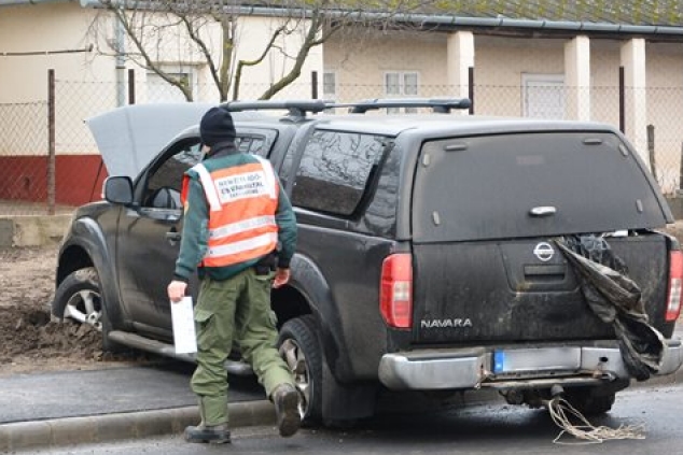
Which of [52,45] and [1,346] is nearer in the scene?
[1,346]

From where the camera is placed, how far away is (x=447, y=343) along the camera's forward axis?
937 cm

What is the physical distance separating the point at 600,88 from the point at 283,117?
19.7 meters

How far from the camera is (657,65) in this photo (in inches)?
1221

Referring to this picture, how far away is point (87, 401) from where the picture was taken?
10.5 metres

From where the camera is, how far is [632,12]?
97.0 ft

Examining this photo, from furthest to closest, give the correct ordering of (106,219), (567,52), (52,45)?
(567,52), (52,45), (106,219)

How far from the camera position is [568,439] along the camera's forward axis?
9.79m

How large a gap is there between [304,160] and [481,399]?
209 centimetres

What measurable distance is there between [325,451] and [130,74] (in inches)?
450

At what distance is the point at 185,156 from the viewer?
11.5m

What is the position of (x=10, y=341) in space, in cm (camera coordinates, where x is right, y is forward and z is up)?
(-248, 1301, -86)

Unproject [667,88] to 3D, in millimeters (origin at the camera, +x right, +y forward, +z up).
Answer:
(5731, 30627, 2444)

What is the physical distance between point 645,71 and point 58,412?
2195 cm

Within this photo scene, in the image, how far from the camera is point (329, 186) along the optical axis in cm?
1009

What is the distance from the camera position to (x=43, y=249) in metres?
18.5

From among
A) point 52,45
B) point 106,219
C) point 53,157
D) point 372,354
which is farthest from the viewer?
point 52,45

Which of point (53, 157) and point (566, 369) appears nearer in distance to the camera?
point (566, 369)

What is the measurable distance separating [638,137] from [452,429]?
744 inches

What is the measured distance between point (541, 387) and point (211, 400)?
183 centimetres

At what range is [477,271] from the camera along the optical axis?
937cm

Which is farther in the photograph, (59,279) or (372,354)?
(59,279)

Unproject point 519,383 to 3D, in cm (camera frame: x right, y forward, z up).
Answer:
(97, 947, -85)
